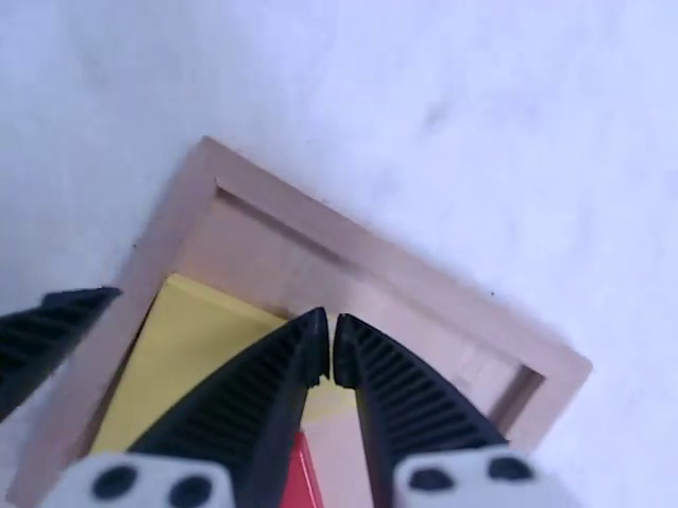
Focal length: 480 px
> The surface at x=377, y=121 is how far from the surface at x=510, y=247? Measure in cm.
approx. 5cm
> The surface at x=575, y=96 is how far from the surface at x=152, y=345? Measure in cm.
approx. 14cm
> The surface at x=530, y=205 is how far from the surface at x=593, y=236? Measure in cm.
approx. 2cm
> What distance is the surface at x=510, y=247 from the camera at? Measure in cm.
approx. 14cm
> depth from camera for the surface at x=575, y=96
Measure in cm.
approx. 13cm
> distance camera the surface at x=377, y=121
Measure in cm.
approx. 13cm
